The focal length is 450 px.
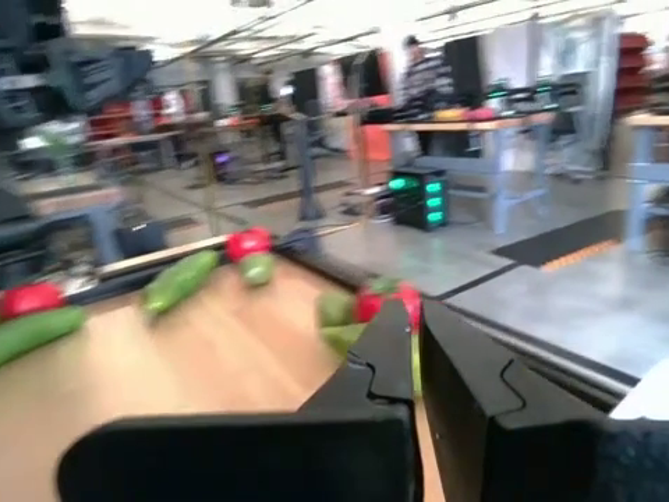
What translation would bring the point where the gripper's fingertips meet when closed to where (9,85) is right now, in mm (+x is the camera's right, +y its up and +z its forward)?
(-275, 149, 267)

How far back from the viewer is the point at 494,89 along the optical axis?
11.956 feet

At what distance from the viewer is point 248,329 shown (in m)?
0.54

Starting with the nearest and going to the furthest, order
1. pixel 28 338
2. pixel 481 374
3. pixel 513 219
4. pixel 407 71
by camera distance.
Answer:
pixel 481 374, pixel 28 338, pixel 513 219, pixel 407 71

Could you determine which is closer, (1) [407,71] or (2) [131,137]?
(1) [407,71]

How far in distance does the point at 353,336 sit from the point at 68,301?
1.576 feet

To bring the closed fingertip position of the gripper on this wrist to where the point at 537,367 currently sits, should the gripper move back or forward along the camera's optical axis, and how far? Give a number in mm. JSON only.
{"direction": "forward", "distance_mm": 261}

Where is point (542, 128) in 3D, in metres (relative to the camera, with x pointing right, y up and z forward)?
(1.831, 1.072, 3.843)

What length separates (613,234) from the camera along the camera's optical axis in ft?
10.33

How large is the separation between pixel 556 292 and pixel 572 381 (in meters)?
2.33

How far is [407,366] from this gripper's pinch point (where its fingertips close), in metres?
0.04

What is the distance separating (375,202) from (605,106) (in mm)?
2459

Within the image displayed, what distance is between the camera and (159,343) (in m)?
0.54

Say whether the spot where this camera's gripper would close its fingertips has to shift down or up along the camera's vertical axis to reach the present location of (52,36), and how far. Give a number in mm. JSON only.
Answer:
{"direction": "up", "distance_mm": 216}

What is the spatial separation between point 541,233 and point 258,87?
3.30 metres

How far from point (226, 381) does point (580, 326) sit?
2051 millimetres

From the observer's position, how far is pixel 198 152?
16.336 feet

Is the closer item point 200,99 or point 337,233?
point 337,233

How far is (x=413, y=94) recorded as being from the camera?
4039mm

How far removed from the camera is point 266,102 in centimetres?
499.4

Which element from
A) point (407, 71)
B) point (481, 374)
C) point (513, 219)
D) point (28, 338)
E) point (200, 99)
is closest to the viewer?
point (481, 374)

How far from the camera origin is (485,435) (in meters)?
0.06

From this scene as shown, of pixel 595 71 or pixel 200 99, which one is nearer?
pixel 595 71

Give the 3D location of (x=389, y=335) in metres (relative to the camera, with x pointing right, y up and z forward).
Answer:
(0.010, -0.016, 0.084)

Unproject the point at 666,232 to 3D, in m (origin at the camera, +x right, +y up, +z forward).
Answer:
(2.342, 0.133, 3.006)

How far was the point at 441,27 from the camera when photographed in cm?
434.0

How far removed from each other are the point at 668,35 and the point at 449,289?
2315 mm
